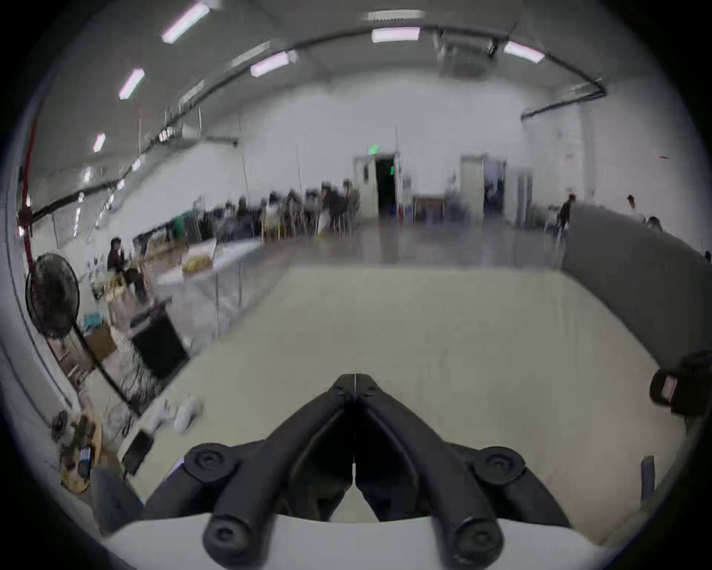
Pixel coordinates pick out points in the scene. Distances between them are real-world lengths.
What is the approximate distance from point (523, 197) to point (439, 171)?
2769 millimetres

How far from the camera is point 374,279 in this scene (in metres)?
1.119

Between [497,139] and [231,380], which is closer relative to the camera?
[231,380]

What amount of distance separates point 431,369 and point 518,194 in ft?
22.253

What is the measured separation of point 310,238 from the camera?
4.856m

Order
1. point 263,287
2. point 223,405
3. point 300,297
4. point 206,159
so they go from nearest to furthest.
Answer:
point 223,405, point 300,297, point 263,287, point 206,159

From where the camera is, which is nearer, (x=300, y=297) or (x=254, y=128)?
(x=300, y=297)

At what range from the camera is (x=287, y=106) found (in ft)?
17.800

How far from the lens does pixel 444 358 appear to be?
1.855 ft

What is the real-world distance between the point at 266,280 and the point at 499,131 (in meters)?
7.949

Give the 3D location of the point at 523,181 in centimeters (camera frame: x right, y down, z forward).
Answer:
(487.2, -305.8, 436.3)

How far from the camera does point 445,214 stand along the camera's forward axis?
5733 mm

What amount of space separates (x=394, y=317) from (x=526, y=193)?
673.3 centimetres

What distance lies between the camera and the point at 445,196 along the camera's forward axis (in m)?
5.686

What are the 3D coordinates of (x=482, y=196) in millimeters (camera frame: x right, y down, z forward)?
(4180, -2980, 5763)

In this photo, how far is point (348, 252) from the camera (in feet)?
11.348

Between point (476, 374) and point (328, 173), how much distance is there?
7353 millimetres

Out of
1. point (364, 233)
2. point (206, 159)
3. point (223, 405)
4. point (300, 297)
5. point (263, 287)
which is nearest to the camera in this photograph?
point (223, 405)

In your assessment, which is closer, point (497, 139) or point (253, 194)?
point (497, 139)

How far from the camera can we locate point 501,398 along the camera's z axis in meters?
0.399

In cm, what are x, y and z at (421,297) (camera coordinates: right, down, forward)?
(28.7, 5.0, 89.4)

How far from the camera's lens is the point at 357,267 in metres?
1.301

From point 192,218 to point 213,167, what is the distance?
9.759 feet
